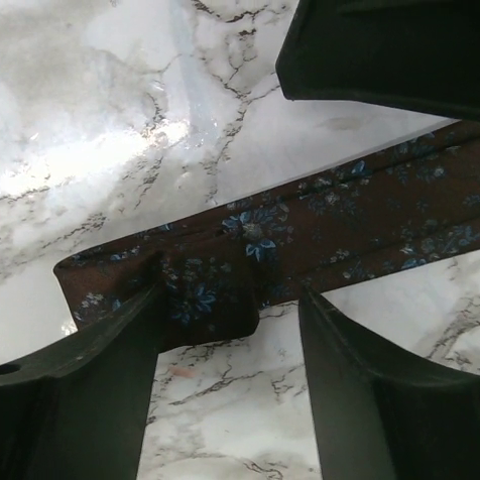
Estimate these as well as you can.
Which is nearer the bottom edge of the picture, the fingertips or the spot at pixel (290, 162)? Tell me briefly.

The fingertips are closer to the bottom edge than the spot at pixel (290, 162).

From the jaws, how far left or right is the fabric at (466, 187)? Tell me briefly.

10.1 cm right to line up with the fabric.

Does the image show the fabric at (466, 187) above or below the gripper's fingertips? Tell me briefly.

The fabric at (466, 187) appears above the gripper's fingertips in the image.

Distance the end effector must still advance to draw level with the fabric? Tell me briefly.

4.6 cm in the pointing direction.

